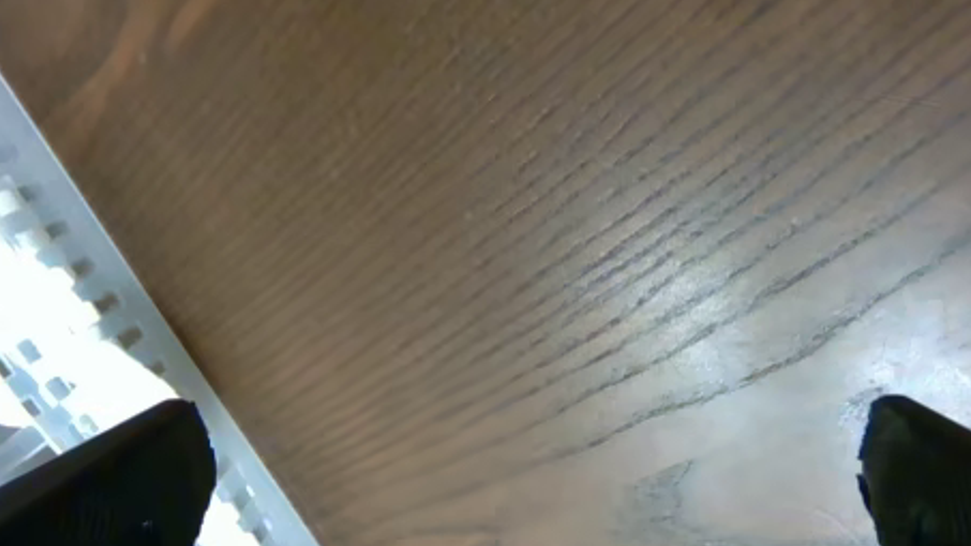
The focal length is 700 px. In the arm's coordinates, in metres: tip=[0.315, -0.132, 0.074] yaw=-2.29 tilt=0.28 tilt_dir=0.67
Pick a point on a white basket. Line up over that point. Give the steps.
White basket: pixel (11, 347)
Where the gripper would land: (622, 219)
Offset right in the image ≈ -0.167 m
Offset up in the image ≈ -0.045 m
Image right, in the arm's axes = (cos(yaw), sin(yaw)) = (cos(-2.29), sin(-2.29)) = (-0.659, -0.752)
Image up, in the arm's axes = (-sin(yaw), cos(yaw)) = (0.752, -0.659)
Move = offset right × image right + offset up × image up = -0.167 × (-0.659, -0.752) + (-0.045) × (0.752, -0.659) = (0.076, 0.155) m
New position = tip + move = (0.315, -0.132) + (0.076, 0.155) = (0.391, 0.023) m
Length of the move = √(0.076² + 0.155²) = 0.173 m
Lined up already (within 0.02 m)? 0.173 ≥ 0.02, so no
